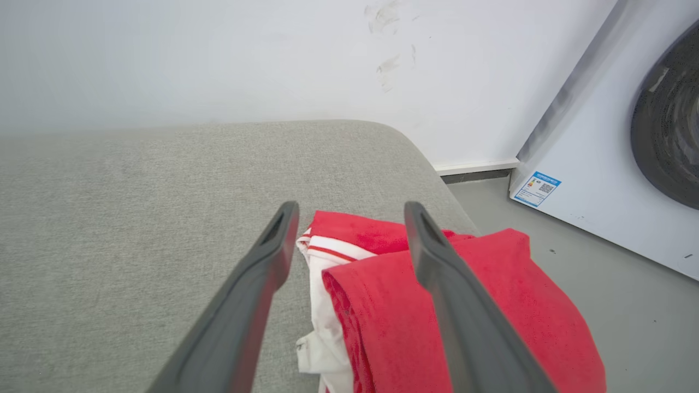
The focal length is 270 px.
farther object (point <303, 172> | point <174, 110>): point <174, 110>
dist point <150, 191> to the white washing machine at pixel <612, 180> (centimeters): 89.8
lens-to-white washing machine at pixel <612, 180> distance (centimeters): 61.5
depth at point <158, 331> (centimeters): 16.7
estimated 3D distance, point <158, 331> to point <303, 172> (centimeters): 18.4
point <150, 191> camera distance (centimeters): 24.8
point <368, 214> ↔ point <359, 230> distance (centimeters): 3.8
